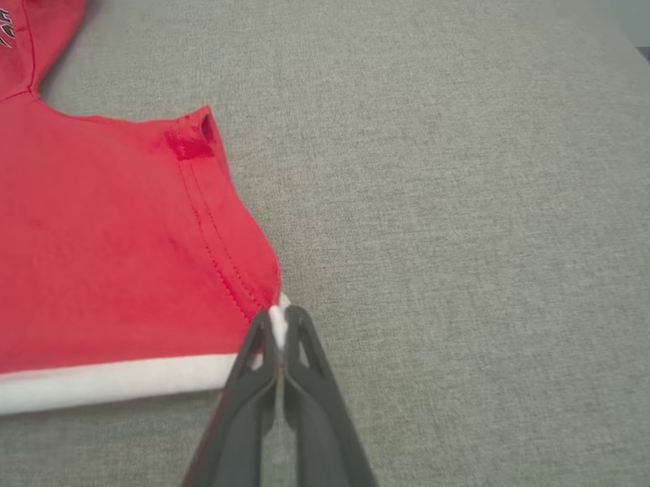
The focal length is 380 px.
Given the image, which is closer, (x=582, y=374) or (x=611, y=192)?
(x=582, y=374)

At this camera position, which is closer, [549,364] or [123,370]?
[123,370]

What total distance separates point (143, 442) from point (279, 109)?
171 millimetres

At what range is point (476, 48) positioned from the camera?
0.250 metres

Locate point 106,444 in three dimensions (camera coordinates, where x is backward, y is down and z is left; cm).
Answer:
(-11.4, 6.9, 7.4)

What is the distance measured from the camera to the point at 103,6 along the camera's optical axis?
266mm

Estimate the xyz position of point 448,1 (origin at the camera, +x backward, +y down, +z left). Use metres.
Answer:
(-0.281, -0.162, -0.081)

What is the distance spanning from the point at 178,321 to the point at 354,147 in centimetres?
12.0

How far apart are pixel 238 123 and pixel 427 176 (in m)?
0.098

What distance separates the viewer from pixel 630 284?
170mm

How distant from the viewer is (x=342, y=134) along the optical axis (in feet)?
0.659

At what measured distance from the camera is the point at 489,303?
160mm

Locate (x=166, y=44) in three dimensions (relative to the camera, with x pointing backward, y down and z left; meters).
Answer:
(-0.238, -0.125, 0.100)

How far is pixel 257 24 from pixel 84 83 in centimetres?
11.5

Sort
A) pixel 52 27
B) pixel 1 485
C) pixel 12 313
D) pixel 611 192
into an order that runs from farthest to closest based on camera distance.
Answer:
pixel 52 27, pixel 611 192, pixel 12 313, pixel 1 485

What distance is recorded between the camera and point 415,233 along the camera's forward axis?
0.173 meters

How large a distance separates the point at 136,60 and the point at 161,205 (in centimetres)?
12.4

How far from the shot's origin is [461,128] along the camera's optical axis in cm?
21.0

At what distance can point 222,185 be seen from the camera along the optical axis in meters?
0.168

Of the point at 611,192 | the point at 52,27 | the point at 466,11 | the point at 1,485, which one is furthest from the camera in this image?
the point at 466,11

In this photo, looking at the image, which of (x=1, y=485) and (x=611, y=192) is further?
(x=611, y=192)

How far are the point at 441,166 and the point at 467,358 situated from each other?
93 millimetres

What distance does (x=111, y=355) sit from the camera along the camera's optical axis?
127 millimetres
